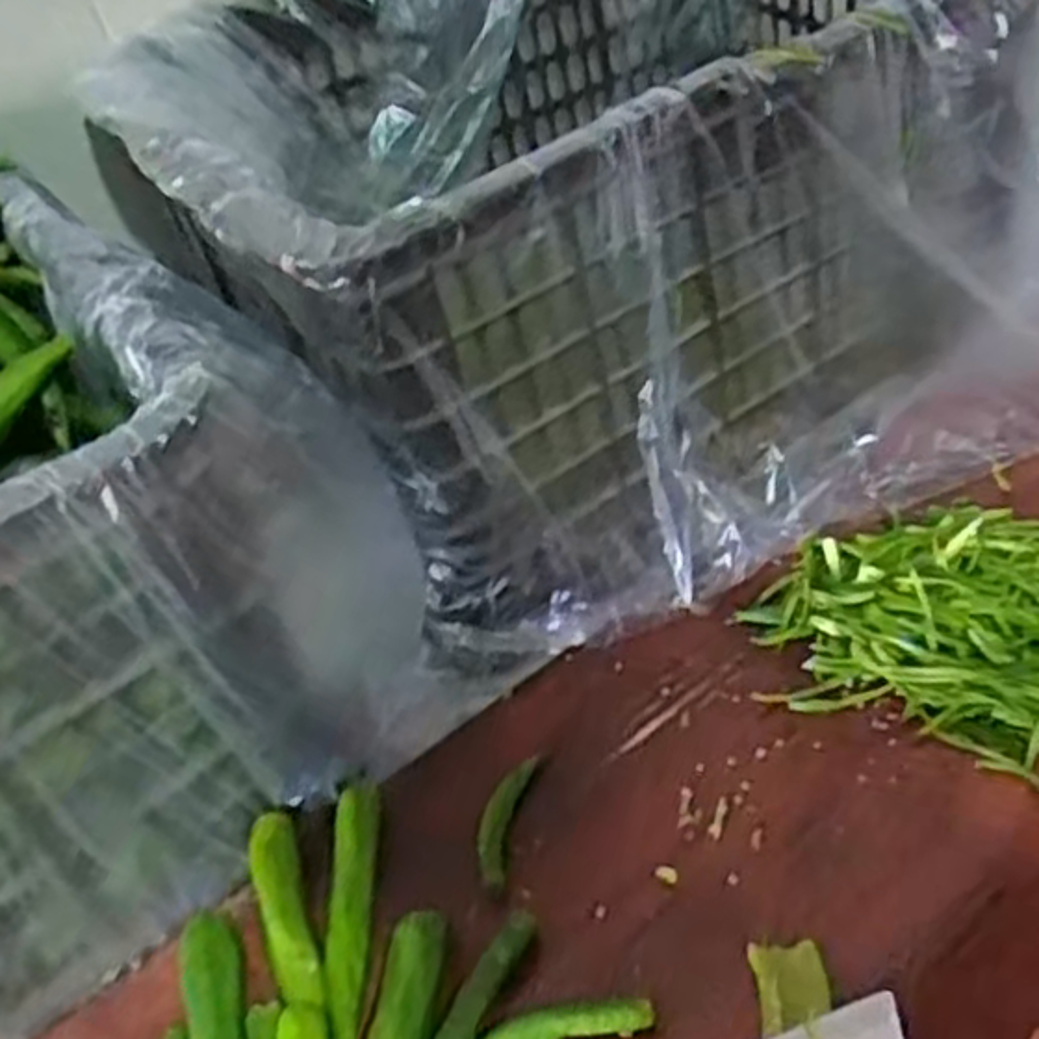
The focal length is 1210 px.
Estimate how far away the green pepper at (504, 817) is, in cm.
58.8
